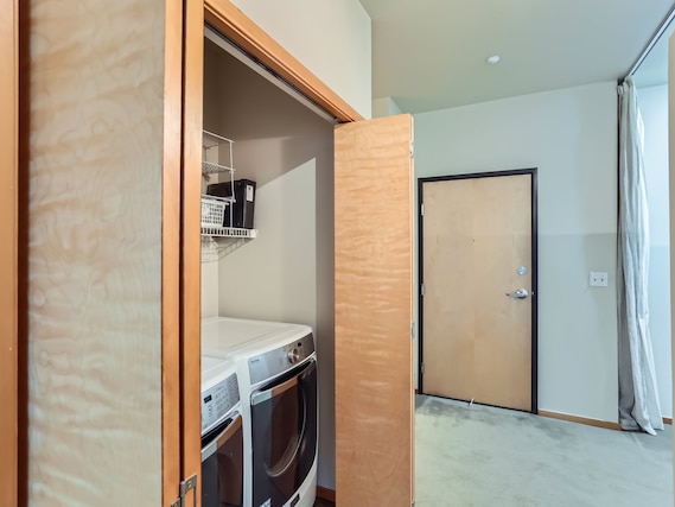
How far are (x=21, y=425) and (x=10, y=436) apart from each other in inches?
1.0

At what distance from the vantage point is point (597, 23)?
81.5 inches

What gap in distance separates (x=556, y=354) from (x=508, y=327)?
1.31 ft

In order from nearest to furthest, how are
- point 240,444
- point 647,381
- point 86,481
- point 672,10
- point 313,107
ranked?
point 86,481
point 240,444
point 313,107
point 672,10
point 647,381

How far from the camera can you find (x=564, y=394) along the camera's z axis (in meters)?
2.95

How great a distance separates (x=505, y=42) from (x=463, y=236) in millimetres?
1530

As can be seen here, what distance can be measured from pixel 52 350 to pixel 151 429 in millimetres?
285

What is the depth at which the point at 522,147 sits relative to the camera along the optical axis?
121 inches

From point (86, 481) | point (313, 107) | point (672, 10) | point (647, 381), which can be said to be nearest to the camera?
point (86, 481)

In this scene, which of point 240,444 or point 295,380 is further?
point 295,380

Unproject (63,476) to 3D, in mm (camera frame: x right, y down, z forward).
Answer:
(-521, 424, 654)

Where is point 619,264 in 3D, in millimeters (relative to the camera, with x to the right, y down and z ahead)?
(2119, 80, 2770)

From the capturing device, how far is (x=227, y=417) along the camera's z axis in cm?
111

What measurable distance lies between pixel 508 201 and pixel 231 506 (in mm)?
2938

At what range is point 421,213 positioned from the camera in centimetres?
337

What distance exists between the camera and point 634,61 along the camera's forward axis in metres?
2.50

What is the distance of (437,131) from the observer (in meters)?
3.34

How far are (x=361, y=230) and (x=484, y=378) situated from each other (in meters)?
2.22

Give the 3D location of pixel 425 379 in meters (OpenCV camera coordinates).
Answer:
(0.82, 1.18, 3.37)

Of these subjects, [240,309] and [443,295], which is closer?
[240,309]

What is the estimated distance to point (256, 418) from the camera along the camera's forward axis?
1285 mm

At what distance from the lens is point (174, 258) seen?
1.89 feet

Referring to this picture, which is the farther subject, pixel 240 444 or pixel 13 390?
pixel 240 444
